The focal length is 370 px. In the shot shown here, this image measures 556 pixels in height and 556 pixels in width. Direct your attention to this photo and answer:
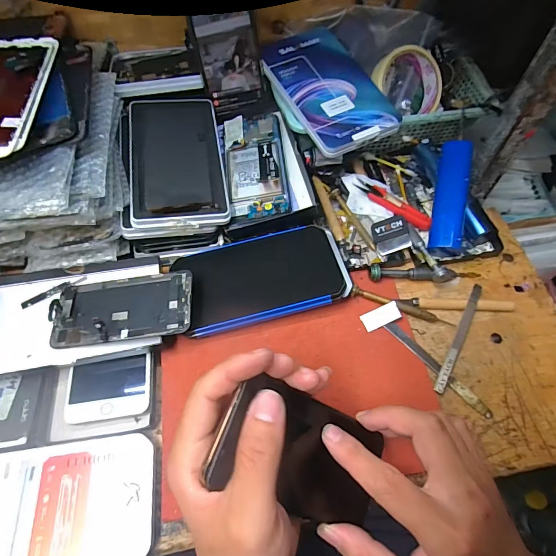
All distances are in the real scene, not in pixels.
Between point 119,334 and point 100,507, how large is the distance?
14.2 cm

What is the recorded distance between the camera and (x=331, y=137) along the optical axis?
40.5 centimetres

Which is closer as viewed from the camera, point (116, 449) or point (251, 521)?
point (251, 521)

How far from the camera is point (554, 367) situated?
0.365 meters

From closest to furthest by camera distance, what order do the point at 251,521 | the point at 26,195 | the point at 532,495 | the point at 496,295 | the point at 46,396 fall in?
the point at 251,521 → the point at 26,195 → the point at 46,396 → the point at 496,295 → the point at 532,495

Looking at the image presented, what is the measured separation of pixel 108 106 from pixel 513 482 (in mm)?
927

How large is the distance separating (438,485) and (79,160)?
1.241 ft

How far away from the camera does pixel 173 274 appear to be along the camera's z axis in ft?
1.240

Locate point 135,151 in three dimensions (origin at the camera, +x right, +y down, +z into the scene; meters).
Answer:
(-0.157, -0.139, 0.407)

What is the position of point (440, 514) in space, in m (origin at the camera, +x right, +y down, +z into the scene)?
(0.092, 0.134, 0.210)

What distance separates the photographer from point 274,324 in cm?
38.5

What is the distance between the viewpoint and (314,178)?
1.531 feet

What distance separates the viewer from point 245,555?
17.6 cm

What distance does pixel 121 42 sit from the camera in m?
0.489

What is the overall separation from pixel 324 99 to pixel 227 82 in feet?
0.405

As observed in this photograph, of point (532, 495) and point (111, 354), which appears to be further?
point (532, 495)

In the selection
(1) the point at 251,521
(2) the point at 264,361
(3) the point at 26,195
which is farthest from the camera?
(3) the point at 26,195

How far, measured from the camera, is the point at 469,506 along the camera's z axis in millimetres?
216

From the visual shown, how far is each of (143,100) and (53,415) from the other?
35.3 cm

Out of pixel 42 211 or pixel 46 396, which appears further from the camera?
pixel 46 396

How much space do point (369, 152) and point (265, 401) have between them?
1.248 feet

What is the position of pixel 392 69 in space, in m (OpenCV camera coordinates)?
(0.148, -0.268, 0.477)

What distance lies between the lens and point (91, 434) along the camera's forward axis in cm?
32.7
